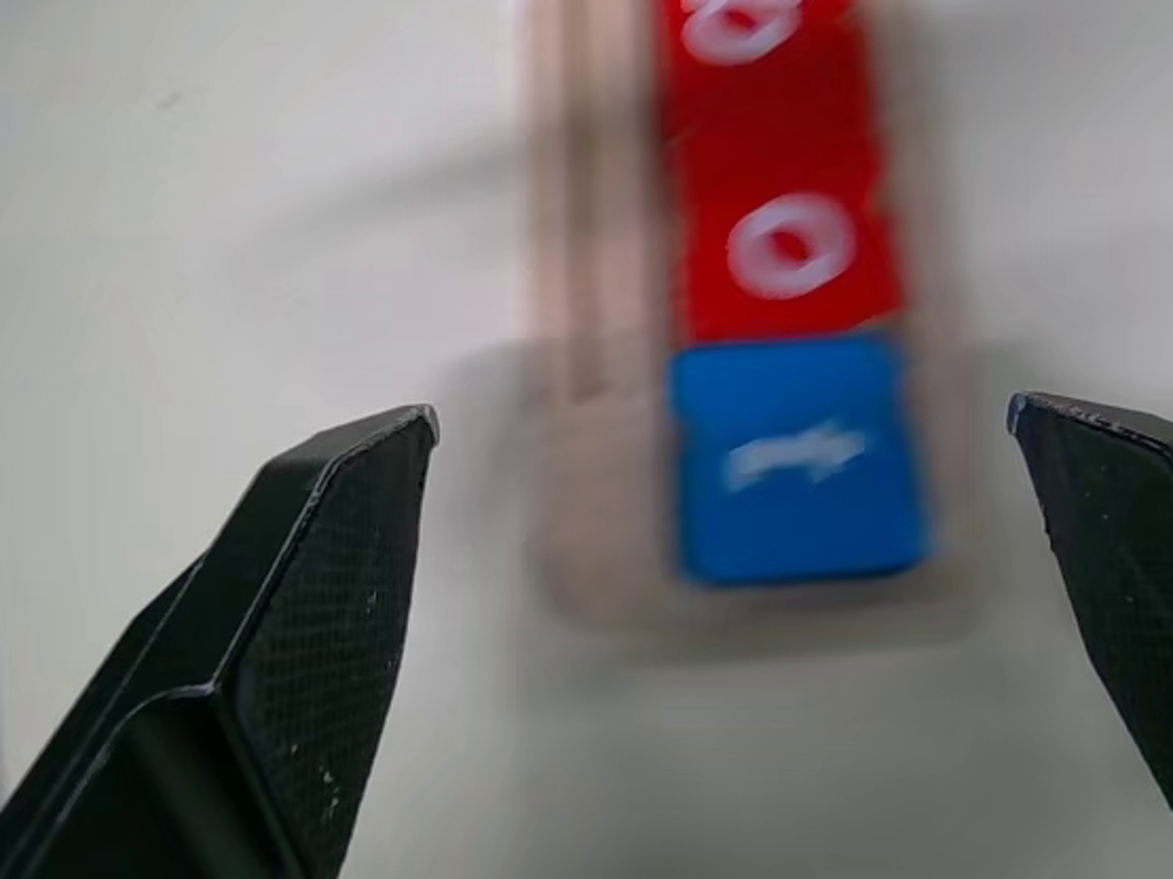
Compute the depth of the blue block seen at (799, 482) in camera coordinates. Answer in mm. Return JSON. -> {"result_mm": 106}
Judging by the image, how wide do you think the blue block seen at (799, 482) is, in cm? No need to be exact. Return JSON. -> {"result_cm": 3}
